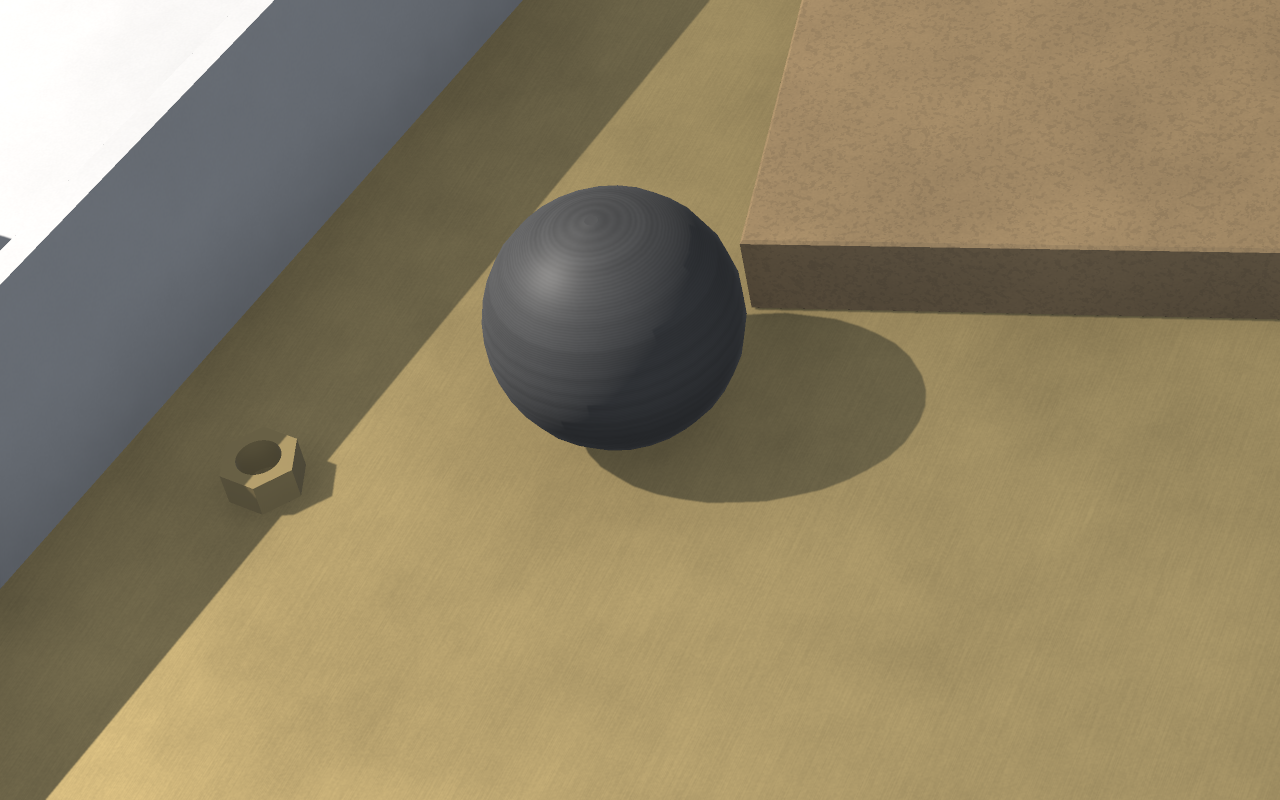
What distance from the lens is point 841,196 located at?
0.79 m

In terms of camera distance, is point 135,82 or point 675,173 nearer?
point 675,173

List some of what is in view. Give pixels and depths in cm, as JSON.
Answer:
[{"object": "ball", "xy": [613, 318], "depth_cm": 72.9}]

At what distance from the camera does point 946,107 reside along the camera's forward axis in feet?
2.67

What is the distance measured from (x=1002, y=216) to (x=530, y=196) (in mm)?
145

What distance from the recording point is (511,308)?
74.1 cm

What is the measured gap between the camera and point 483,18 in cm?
90.1

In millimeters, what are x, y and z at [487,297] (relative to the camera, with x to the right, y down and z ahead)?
(-38, -26, 754)

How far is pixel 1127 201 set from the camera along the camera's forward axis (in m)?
0.78

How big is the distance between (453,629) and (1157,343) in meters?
0.19

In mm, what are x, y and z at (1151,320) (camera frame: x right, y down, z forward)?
(132, -20, 778)

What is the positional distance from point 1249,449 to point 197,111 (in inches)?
11.23

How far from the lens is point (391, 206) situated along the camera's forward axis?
0.86 m

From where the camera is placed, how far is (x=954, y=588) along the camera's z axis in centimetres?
72.6

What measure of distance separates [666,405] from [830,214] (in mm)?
82

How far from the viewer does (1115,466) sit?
2.445 feet

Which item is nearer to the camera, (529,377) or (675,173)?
(529,377)

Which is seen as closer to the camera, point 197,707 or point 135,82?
point 197,707
